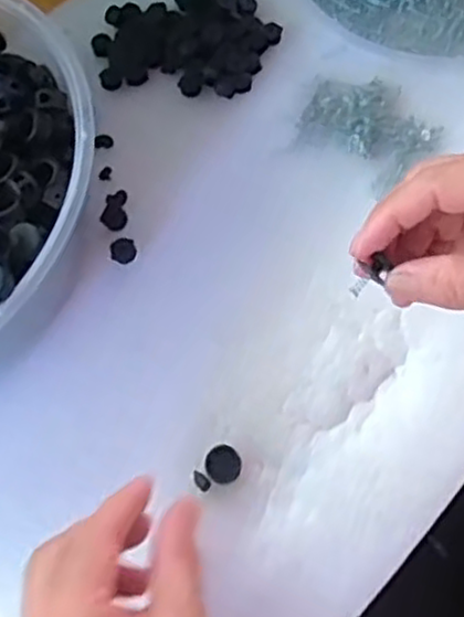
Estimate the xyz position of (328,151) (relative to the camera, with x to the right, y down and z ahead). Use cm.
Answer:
(5.9, -9.6, 45.4)

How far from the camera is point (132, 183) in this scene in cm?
46.3

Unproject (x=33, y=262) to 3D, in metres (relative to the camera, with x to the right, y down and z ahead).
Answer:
(-0.092, -0.023, 0.366)

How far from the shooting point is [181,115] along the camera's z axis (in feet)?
1.563

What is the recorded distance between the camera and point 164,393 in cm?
43.3

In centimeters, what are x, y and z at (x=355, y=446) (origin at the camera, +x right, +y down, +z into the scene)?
(6.5, 7.0, 41.4)

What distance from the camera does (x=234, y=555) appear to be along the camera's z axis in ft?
1.316

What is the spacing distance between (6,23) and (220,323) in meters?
0.213

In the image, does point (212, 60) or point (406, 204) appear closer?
point (406, 204)

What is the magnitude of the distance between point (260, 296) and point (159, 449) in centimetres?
9.6

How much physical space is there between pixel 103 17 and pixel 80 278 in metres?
0.185

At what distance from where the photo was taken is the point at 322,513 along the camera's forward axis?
405 mm

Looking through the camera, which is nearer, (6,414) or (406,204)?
(406,204)

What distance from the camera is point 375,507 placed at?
403 mm

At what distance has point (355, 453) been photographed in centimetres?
41.3

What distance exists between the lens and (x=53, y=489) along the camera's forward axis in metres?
0.418

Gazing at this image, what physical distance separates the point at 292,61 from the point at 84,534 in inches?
12.04

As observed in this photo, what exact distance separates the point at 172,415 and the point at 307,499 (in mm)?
83

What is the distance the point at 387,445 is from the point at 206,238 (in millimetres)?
152

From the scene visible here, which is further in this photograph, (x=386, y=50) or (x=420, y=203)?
(x=386, y=50)

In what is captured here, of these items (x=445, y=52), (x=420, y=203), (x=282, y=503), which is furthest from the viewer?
(x=445, y=52)

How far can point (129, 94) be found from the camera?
1.588 feet

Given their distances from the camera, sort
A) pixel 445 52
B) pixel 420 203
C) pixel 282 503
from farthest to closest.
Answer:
pixel 445 52, pixel 282 503, pixel 420 203
